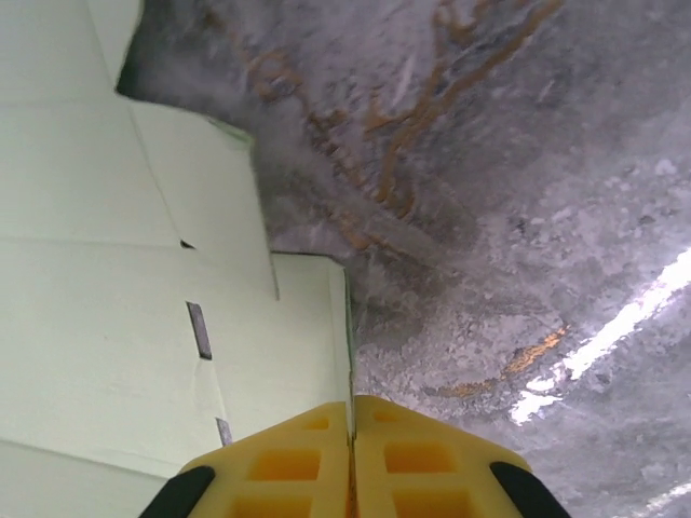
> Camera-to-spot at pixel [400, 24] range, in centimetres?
7.8
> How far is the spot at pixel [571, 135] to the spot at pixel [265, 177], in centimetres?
6.5
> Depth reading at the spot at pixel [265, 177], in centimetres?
10.0
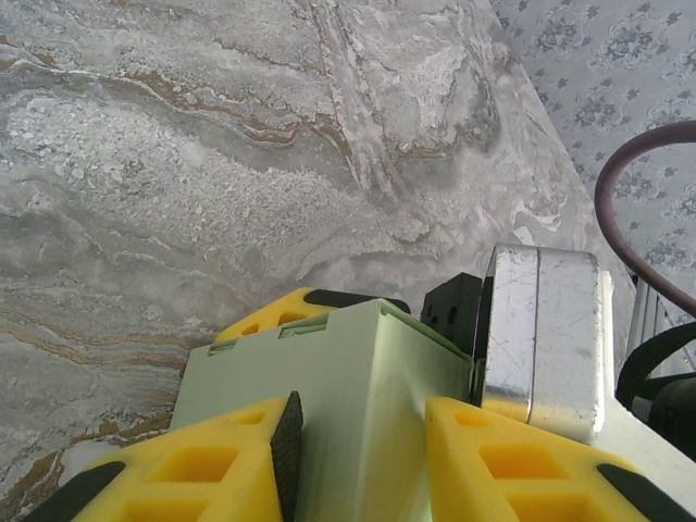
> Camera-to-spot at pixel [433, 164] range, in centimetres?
32.1
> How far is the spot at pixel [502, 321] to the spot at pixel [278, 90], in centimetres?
19.5
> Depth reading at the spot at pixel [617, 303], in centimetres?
51.0
